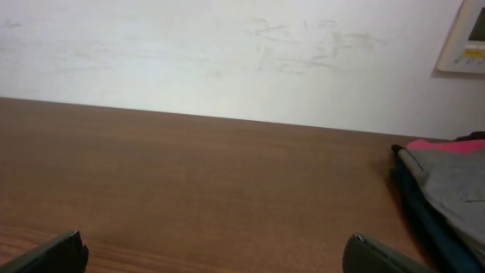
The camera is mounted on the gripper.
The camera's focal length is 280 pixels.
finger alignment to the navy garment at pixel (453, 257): Right by 0.25 meters, then down by 0.16 meters.
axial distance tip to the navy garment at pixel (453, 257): 0.14 meters.
